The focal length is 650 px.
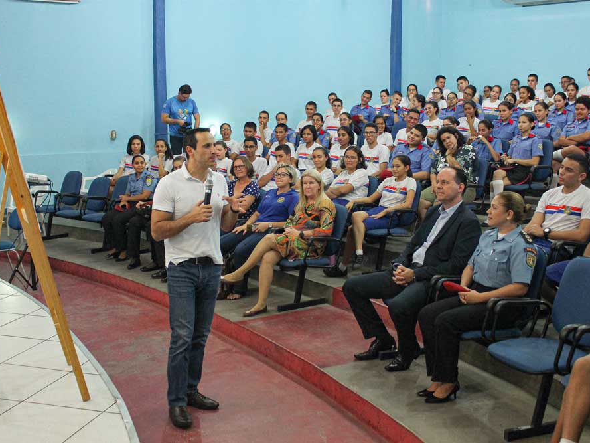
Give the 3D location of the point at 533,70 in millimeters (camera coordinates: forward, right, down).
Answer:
(10651, 3894, -2455)

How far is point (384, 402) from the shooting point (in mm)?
3220

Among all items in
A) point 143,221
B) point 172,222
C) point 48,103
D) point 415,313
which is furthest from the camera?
point 48,103

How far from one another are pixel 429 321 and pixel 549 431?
2.47 ft

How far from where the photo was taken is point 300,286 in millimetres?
4961

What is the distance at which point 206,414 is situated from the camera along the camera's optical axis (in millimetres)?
3368

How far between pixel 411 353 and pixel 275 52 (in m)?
8.10

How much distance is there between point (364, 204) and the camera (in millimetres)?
5711

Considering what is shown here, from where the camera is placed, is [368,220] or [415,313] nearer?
[415,313]

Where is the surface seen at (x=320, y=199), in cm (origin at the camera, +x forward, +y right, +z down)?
(495, 20, -17)

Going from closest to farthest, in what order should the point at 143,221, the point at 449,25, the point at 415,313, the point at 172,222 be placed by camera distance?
the point at 172,222
the point at 415,313
the point at 143,221
the point at 449,25

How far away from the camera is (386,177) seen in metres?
6.07

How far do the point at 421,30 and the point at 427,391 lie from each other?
32.2ft

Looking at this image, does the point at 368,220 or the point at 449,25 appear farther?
the point at 449,25

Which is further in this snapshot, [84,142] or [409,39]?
[409,39]

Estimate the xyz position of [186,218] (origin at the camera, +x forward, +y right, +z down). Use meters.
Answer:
(2.94, -0.49, -0.01)

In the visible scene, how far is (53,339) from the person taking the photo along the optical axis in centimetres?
384

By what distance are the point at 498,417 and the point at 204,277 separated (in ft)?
4.98

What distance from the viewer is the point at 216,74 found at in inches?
404

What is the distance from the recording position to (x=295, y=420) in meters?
3.32

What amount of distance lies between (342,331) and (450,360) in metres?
1.31

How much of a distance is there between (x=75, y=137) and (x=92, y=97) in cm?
63

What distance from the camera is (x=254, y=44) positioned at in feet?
34.8
